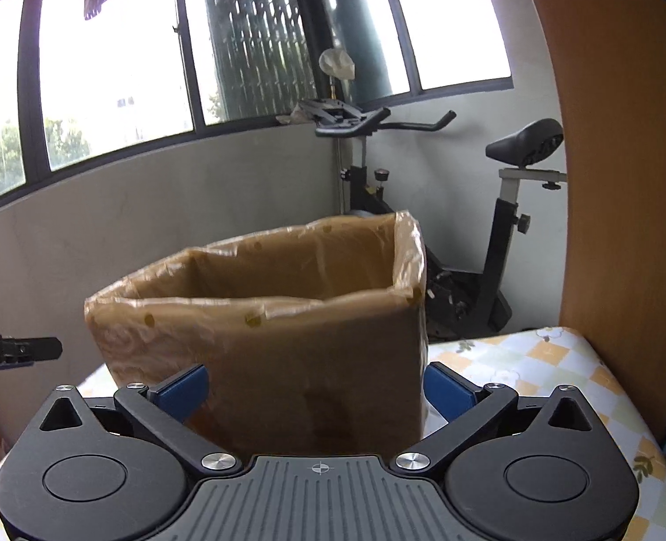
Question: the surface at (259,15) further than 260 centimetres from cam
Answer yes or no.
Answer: no

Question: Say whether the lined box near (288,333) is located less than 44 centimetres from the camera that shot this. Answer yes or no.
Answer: yes

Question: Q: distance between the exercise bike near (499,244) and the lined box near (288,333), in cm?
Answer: about 83 centimetres

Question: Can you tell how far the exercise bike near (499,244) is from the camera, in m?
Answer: about 0.84 metres

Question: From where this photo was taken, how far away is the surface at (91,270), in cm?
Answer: about 96 centimetres

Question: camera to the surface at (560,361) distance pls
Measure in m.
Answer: about 0.37 metres

